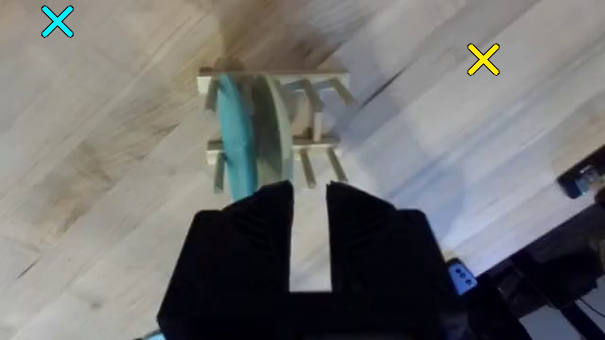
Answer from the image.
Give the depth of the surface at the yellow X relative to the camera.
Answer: 32.4 centimeters.
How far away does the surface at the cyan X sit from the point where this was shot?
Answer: 24.9 centimeters.
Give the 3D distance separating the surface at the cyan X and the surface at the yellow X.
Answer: 35.4 centimeters.
